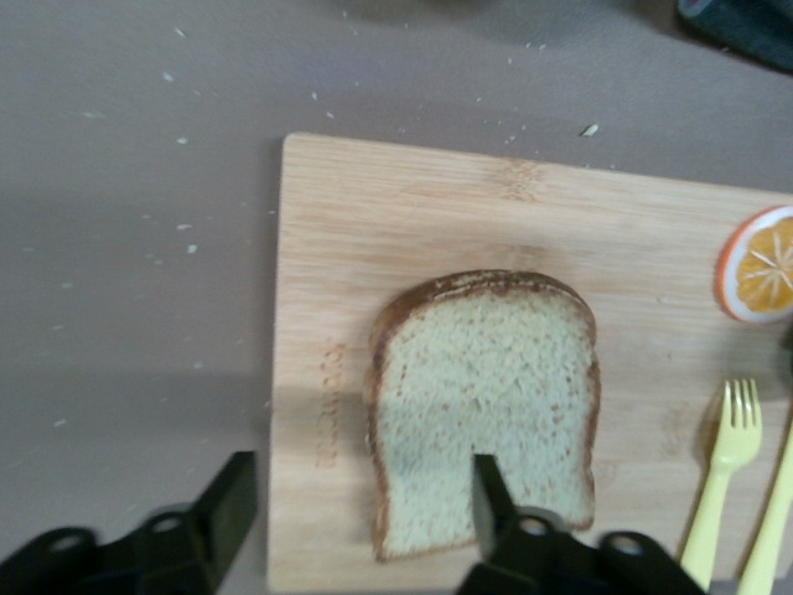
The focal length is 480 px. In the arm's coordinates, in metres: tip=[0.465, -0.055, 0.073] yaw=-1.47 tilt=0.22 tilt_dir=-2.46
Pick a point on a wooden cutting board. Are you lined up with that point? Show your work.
Wooden cutting board: at (335, 248)
Going straight down, the gripper lands at: (357, 386)
Offset right in the image ≈ -0.007 m
Offset up in the image ≈ 0.066 m
Image right, in the arm's axes = (cos(yaw), sin(yaw)) = (cos(-1.47), sin(-1.47)) = (0.101, -0.995)
Image up, in the arm's axes = (-sin(yaw), cos(yaw)) = (0.995, 0.101)
Move = offset right · image right + offset up · image up = -0.007 · (0.101, -0.995) + 0.066 · (0.995, 0.101) = (0.065, 0.014) m
New position = tip + move = (0.465, -0.055) + (0.065, 0.014) = (0.530, -0.041) m
Distance to move = √(0.065² + 0.014²) = 0.066 m
Lined up (within 0.02 m)? 0.066 ≥ 0.02, so no
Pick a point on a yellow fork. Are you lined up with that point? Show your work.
Yellow fork: at (730, 460)
Going straight down, the gripper lands at: (357, 386)
Offset right in the image ≈ 0.196 m
Offset up in the image ≈ -0.055 m
Image right, in the arm's axes = (cos(yaw), sin(yaw)) = (cos(-1.47), sin(-1.47)) = (0.101, -0.995)
Image up, in the arm's axes = (-sin(yaw), cos(yaw)) = (0.995, 0.101)
Move = offset right · image right + offset up · image up = 0.196 · (0.101, -0.995) + (-0.055) · (0.995, 0.101) = (-0.035, -0.201) m
New position = tip + move = (0.465, -0.055) + (-0.035, -0.201) = (0.430, -0.256) m
Distance to move = √((-0.035)² + (-0.201)²) = 0.204 m
Lined up (within 0.02 m)? 0.204 ≥ 0.02, so no
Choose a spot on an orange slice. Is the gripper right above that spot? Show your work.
Orange slice: at (762, 260)
Going straight down, the gripper lands at: (357, 386)
Offset right in the image ≈ 0.191 m
Offset up in the image ≈ 0.054 m
Image right, in the arm's axes = (cos(yaw), sin(yaw)) = (cos(-1.47), sin(-1.47)) = (0.101, -0.995)
Image up, in the arm's axes = (-sin(yaw), cos(yaw)) = (0.995, 0.101)
Move = offset right · image right + offset up · image up = 0.191 · (0.101, -0.995) + 0.054 · (0.995, 0.101) = (0.073, -0.185) m
New position = tip + move = (0.465, -0.055) + (0.073, -0.185) = (0.538, -0.240) m
Distance to move = √(0.073² + (-0.185)²) = 0.199 m
Lined up (within 0.02 m)? 0.199 ≥ 0.02, so no
